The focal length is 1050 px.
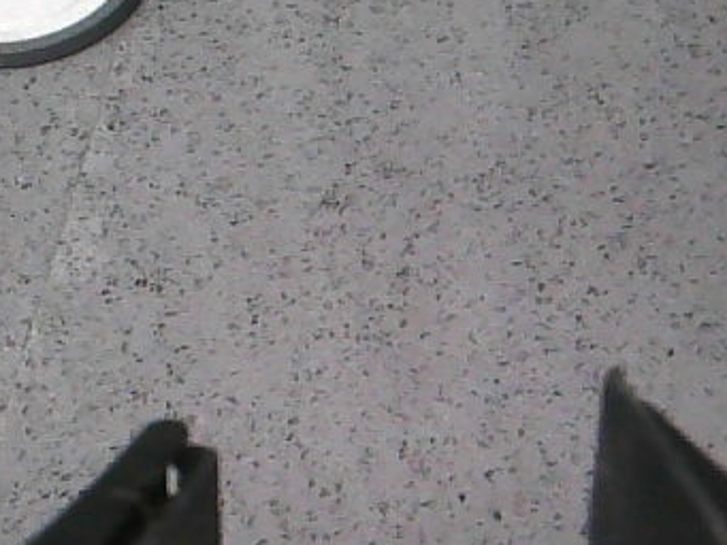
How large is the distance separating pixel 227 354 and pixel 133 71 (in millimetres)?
122

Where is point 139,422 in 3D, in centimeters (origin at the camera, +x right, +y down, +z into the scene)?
(-6.2, 4.1, 29.4)

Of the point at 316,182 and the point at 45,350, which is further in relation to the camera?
the point at 316,182

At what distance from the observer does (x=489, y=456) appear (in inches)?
11.18

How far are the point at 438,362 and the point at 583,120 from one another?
0.10 metres

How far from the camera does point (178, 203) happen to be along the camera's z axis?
13.22 inches

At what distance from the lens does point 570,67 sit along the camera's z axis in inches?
14.23

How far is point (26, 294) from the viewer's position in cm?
31.9

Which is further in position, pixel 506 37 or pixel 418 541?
pixel 506 37

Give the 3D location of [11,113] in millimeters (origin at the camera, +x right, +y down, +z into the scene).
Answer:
(-121, -55, 360)

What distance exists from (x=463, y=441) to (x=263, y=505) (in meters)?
0.06

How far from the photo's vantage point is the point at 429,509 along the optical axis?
277 mm

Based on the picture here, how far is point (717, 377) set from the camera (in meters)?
0.29

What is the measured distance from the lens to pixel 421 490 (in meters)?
0.28

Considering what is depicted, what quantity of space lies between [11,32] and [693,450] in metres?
0.33

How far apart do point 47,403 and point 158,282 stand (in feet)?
0.15

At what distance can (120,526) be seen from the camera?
90 mm

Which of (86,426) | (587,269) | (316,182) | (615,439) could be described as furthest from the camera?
(316,182)

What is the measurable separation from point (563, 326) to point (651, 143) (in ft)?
0.25

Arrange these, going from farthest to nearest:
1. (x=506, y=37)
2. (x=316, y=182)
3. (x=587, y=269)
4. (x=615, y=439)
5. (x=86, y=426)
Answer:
(x=506, y=37) > (x=316, y=182) > (x=587, y=269) > (x=86, y=426) > (x=615, y=439)

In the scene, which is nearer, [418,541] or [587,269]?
[418,541]

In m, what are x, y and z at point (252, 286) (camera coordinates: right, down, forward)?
(-0.033, 0.004, 0.317)

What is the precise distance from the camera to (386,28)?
37.5 centimetres
